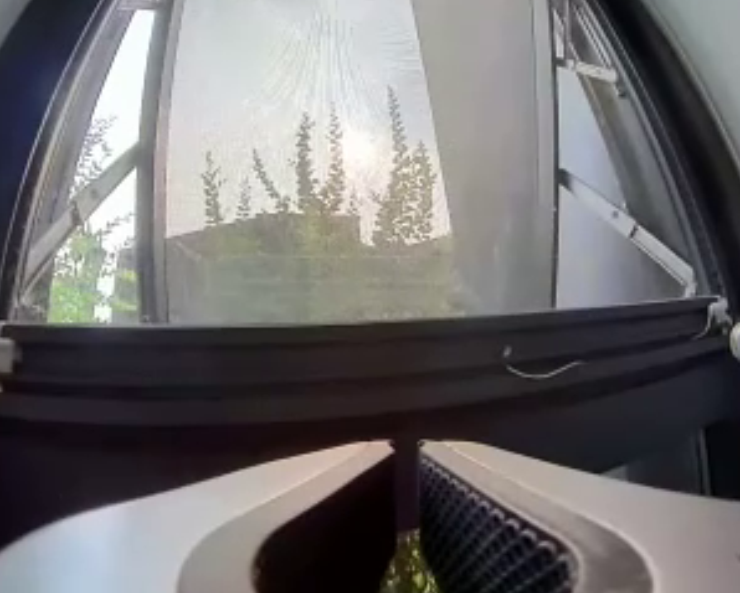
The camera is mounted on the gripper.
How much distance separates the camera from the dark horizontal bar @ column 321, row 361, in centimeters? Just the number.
23
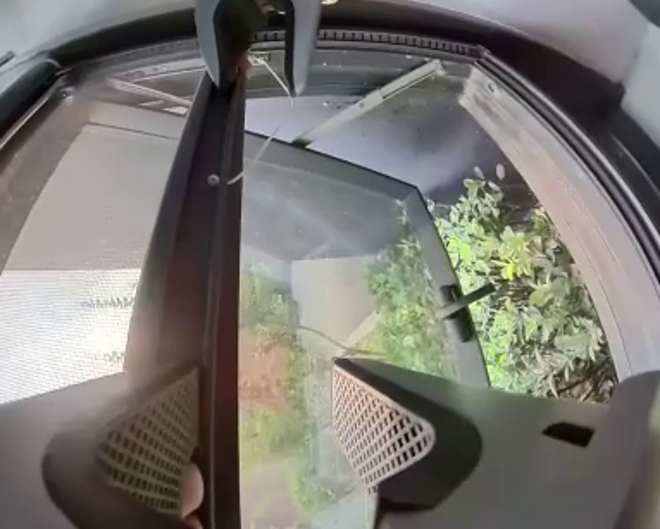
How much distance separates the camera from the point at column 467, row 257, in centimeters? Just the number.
68
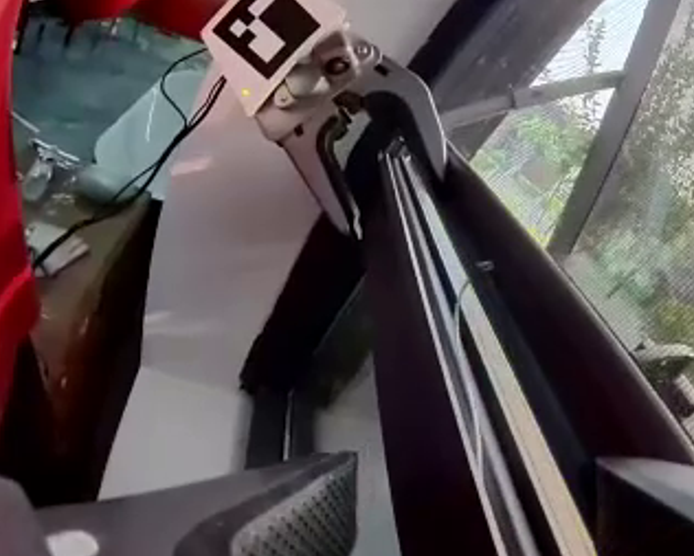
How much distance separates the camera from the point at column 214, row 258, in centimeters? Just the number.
63
